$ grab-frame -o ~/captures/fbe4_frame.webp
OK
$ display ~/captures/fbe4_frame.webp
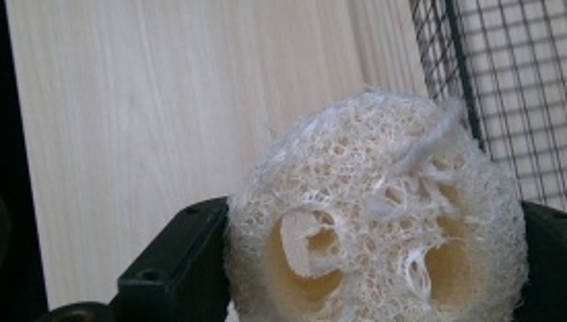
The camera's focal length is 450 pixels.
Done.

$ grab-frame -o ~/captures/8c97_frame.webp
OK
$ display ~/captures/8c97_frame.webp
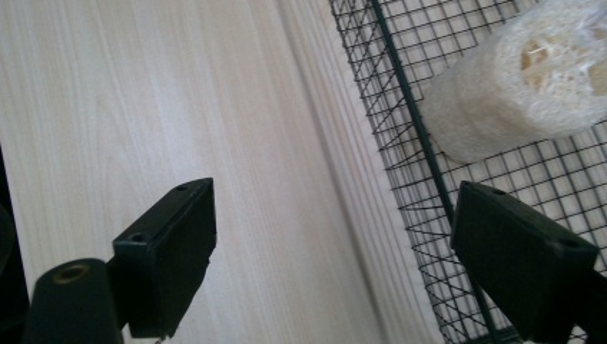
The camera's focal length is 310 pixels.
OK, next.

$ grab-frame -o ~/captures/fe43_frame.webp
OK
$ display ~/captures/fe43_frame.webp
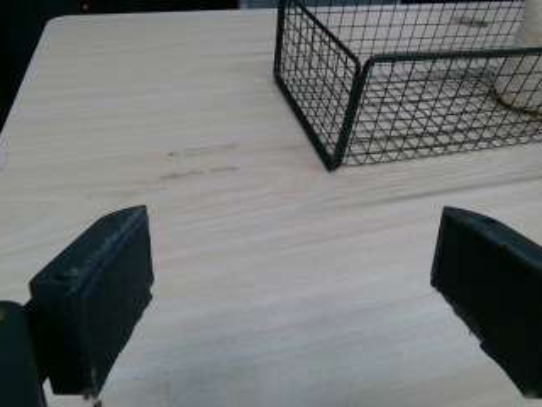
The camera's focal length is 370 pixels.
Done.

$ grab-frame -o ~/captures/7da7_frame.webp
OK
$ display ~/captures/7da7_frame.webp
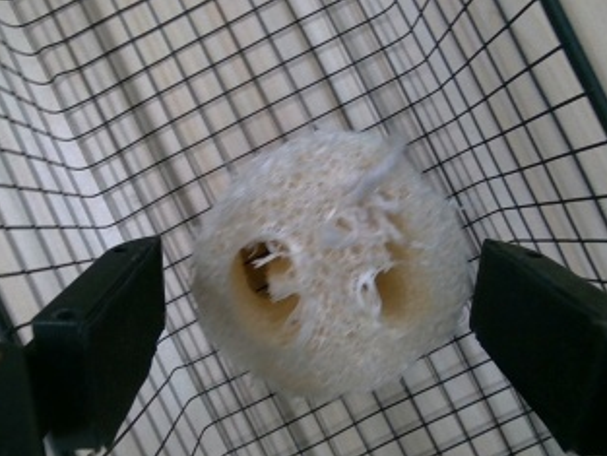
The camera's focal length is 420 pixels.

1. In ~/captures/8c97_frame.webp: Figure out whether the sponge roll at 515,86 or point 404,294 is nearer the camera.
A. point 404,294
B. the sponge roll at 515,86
B
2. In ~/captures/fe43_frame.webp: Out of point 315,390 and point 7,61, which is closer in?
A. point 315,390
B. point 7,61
A
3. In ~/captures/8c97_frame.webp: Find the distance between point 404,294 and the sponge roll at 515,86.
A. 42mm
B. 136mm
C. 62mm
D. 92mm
B
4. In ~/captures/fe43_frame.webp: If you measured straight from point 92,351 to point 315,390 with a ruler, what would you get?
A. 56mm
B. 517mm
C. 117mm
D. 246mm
C
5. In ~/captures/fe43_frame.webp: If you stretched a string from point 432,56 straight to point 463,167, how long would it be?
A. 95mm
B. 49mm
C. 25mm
A
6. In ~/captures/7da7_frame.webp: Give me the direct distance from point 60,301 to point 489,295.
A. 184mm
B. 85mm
B
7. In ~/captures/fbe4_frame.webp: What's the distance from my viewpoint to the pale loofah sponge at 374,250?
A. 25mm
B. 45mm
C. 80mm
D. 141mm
C
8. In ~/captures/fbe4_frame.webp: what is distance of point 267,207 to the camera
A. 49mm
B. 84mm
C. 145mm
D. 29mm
B
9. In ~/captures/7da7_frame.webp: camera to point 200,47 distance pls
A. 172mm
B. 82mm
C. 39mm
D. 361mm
A
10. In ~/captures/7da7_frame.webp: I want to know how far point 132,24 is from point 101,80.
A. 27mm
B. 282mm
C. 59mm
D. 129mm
A
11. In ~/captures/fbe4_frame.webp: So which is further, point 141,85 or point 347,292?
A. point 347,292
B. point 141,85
B
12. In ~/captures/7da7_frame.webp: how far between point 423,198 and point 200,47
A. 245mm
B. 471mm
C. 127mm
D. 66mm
C
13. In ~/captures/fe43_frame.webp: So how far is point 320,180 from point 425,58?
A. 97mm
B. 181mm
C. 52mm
A
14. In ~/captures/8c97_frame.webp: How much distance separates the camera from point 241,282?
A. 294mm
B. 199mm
B
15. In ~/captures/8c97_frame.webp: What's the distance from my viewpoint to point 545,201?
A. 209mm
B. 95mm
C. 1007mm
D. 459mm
A
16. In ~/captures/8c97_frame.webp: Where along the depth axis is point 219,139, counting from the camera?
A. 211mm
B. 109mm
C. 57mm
A
